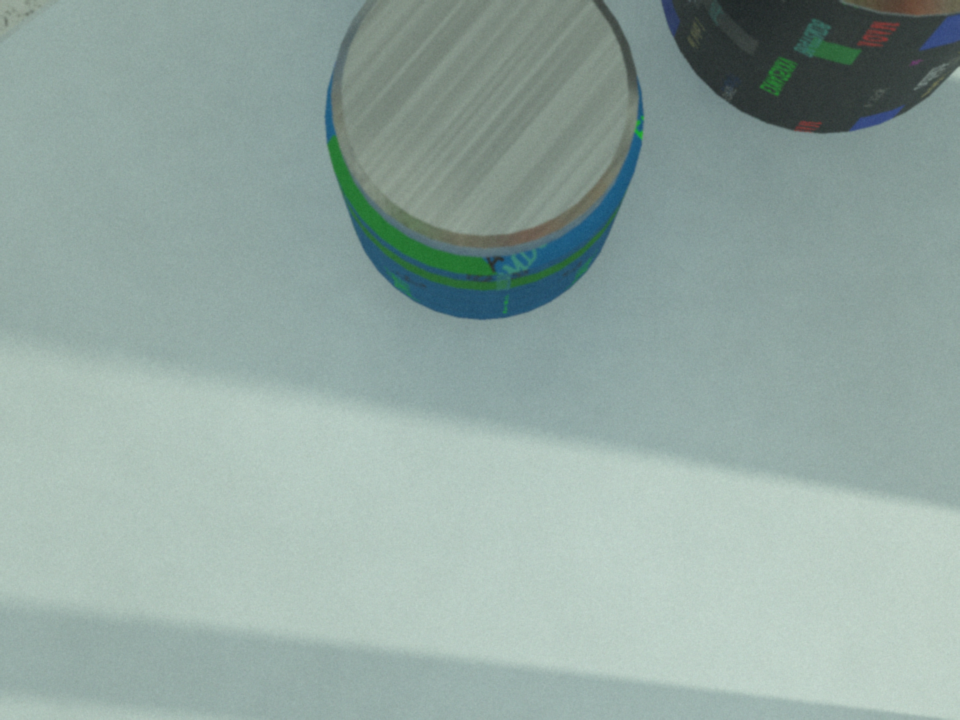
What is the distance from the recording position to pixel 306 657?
1.523 feet

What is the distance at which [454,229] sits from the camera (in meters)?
0.375

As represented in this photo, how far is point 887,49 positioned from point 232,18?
0.158m

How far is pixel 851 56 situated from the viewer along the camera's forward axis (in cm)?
40.2

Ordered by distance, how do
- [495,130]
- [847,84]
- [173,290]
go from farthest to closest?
[173,290] > [847,84] > [495,130]

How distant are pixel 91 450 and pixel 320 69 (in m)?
0.100

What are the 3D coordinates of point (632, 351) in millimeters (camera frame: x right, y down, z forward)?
(34, -2, 471)

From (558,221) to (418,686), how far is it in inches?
5.25

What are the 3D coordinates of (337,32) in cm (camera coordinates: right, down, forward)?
(-3.2, -7.5, 47.8)

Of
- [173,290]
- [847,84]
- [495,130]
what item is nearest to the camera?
[495,130]

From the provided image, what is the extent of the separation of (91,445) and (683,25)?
0.526 ft

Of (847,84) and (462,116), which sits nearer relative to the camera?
(462,116)

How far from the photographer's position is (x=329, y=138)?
15.60 inches

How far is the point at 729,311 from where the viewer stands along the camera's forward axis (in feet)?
1.548

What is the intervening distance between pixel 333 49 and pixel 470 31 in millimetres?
104

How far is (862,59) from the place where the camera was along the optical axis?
404mm

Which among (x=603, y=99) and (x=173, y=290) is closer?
(x=603, y=99)

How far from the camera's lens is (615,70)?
1.240ft

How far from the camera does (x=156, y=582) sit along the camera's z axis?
46.6 cm

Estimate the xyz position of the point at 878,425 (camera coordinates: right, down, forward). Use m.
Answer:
(0.089, 0.015, 0.470)

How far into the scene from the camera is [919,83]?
0.433 metres

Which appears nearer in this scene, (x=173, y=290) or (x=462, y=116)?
(x=462, y=116)

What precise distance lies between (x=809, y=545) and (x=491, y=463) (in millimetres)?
73
